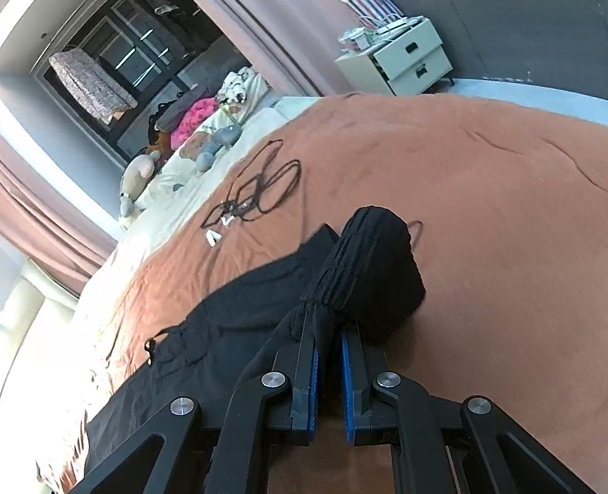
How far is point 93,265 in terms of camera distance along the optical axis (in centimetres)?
147.1

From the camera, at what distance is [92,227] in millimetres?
1411

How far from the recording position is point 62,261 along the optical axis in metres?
1.371

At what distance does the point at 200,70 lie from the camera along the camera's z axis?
6.468ft

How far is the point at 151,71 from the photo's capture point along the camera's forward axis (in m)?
1.898

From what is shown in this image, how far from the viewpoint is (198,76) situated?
198.7cm

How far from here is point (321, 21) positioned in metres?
1.271
